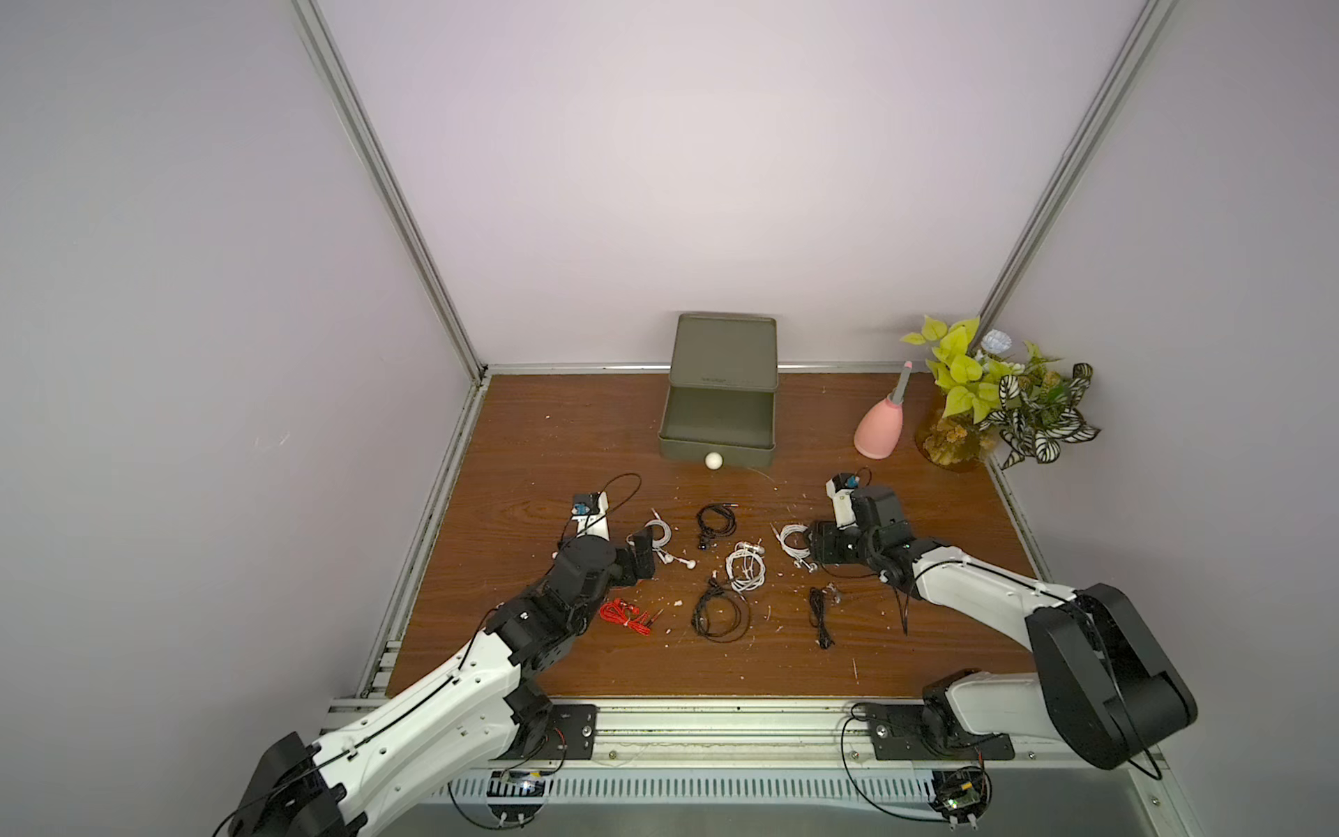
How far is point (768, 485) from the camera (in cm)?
103.4
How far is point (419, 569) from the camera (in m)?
0.946
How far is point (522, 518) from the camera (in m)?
0.994
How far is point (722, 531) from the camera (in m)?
0.961
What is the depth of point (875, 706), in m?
0.764
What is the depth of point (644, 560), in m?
0.734
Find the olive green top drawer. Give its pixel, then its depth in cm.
(719, 413), 94.7 cm
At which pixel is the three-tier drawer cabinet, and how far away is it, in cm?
(722, 363), 95.5 cm
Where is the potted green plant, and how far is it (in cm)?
(986, 402), 85.0 cm
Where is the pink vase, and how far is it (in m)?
(877, 432), 1.029 m
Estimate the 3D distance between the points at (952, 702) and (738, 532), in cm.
42.4
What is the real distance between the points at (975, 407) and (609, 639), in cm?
71.8
